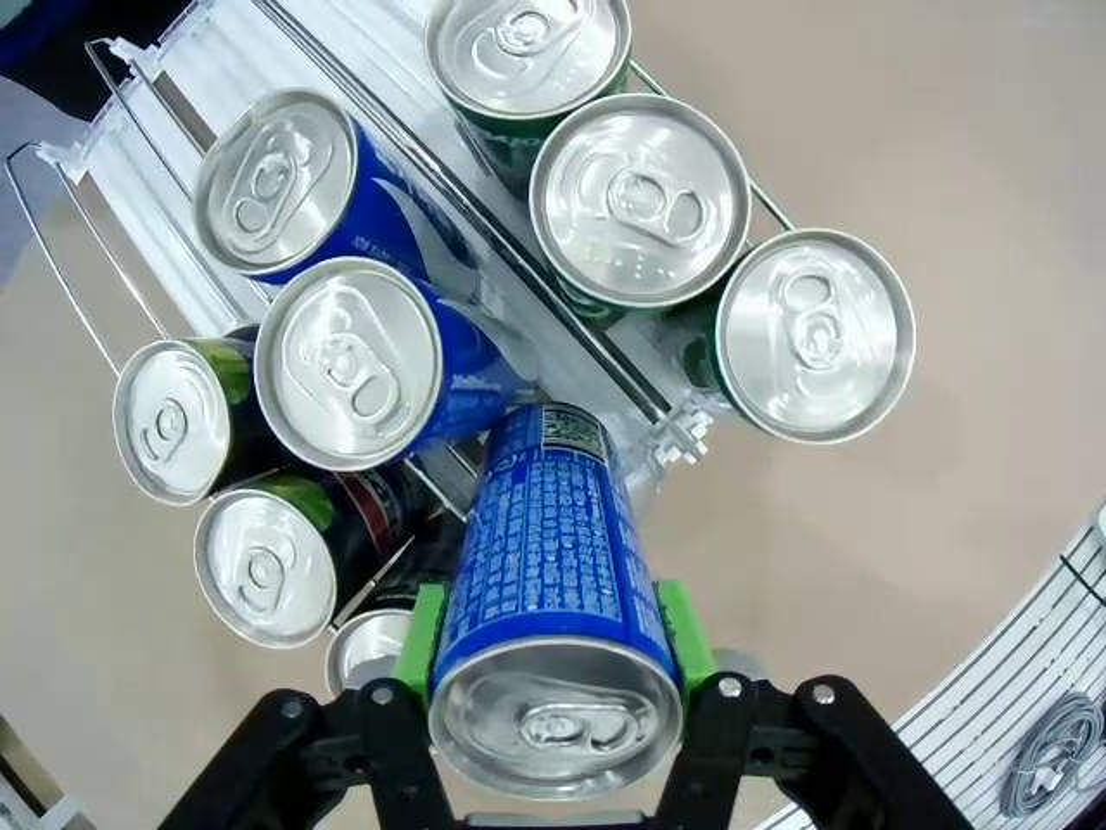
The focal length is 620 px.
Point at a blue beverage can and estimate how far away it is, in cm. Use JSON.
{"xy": [555, 701], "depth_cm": 10.4}
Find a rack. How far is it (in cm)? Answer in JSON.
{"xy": [228, 52], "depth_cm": 26.8}
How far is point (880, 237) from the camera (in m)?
0.268
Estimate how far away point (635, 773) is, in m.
0.111
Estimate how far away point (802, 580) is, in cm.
29.2
